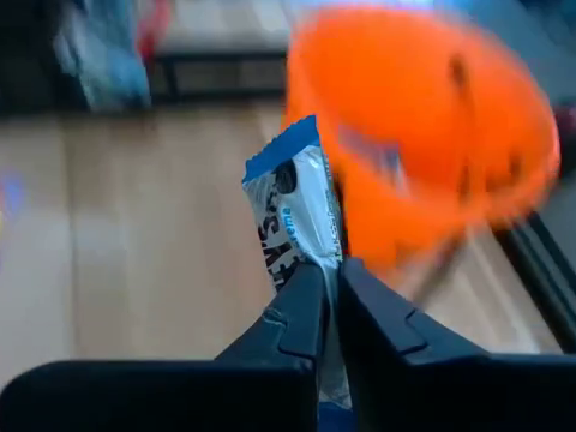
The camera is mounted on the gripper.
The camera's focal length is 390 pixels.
1. From where this photo was taken, how far away is the blue-and-white packet at (303, 221) in millimeters?
approx. 108 mm
2. point (163, 215) further than 460 mm from cam
no
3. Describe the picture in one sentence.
A black gripper holds a blue-and-white wrapped packet above a blurry light wooden surface, with an orange container at the upper right.
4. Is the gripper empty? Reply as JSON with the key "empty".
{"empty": false}
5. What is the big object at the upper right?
An orange container
6. Estimate how far the blue-and-white packet at (303, 221) lies from point (445, 84) in the physical scene. (Unit: millimeters)
approx. 260 mm
7. Hey, which is nearer the camera, point (445, 84) or point (137, 322)?
point (137, 322)
